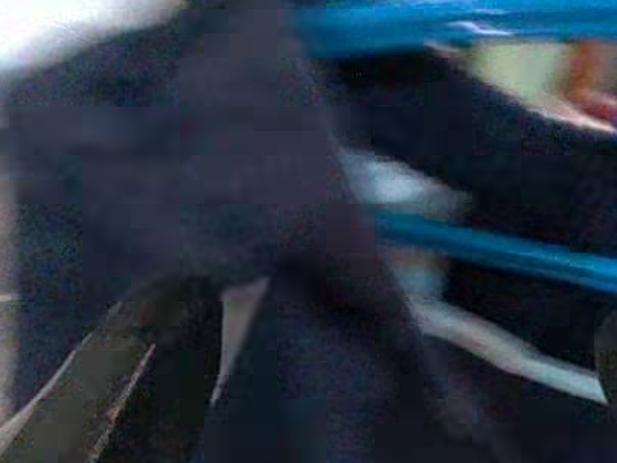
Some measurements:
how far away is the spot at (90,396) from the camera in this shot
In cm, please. Around 6.7 centimetres.
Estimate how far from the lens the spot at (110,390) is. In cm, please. Around 6.7 centimetres.
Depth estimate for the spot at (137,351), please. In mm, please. Around 73 millimetres.
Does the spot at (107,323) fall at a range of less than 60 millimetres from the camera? No.
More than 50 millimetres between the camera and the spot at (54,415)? Yes.
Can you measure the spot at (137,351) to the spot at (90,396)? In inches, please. Around 0.3 inches.
